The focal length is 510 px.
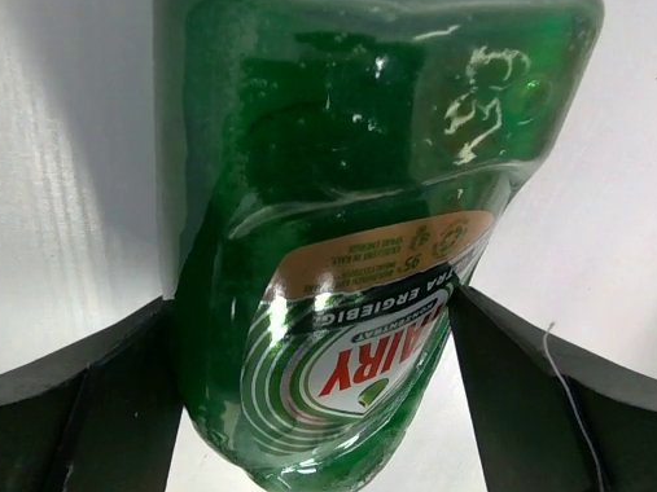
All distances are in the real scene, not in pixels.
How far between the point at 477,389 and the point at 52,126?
119mm

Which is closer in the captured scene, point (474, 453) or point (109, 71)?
point (109, 71)

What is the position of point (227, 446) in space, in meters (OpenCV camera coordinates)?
(-0.024, 0.048, 0.123)

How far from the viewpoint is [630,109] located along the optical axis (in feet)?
0.513

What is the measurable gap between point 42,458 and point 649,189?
19.9 centimetres

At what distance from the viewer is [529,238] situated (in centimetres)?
18.3

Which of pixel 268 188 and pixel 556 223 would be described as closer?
pixel 268 188

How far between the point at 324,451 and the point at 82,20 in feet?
0.386

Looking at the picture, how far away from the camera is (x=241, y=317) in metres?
0.099

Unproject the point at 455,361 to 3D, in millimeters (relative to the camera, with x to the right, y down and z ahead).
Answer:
(55, 51, 221)

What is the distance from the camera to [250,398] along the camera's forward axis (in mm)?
111

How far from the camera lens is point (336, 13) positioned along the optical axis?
6.8 cm

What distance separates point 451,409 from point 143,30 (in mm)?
213

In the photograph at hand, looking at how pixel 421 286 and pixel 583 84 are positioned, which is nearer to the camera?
pixel 421 286

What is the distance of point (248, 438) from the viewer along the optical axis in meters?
0.120

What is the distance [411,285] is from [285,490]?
0.071 metres

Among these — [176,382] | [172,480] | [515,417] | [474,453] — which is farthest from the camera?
[474,453]

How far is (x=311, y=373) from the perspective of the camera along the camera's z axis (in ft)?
0.364

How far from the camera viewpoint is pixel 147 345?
0.104m

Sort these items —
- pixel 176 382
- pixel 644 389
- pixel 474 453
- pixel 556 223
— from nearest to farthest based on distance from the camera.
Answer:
pixel 644 389 → pixel 176 382 → pixel 556 223 → pixel 474 453

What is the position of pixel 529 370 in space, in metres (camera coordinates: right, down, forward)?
(0.036, 0.022, 0.090)

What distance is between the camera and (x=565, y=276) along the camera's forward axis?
202 millimetres

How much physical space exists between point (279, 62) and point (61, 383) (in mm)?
57
